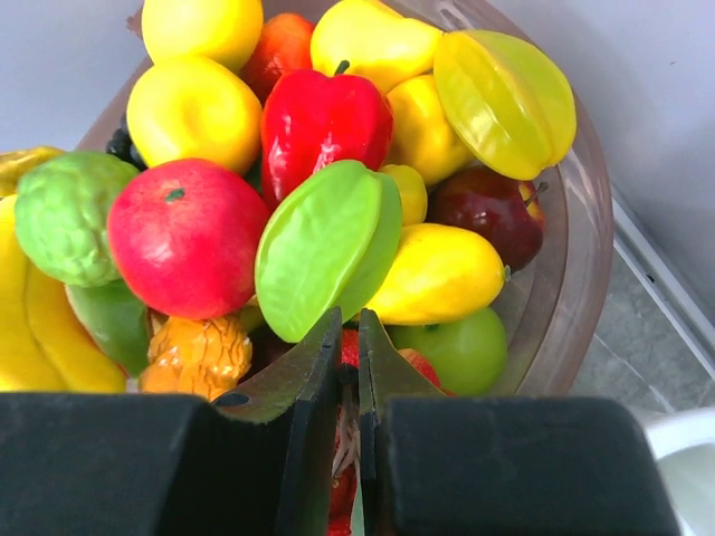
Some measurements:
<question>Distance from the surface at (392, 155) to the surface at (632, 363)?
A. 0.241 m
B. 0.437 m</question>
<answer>A</answer>
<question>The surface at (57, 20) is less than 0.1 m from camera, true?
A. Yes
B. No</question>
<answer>B</answer>
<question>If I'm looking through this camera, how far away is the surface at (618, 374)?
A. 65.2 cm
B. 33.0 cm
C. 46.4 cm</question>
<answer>B</answer>
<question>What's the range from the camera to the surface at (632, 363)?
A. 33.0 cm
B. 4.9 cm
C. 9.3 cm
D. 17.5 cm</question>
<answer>A</answer>
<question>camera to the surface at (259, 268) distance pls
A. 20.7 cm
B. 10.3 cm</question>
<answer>A</answer>
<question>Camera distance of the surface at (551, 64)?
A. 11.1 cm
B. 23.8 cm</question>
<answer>B</answer>
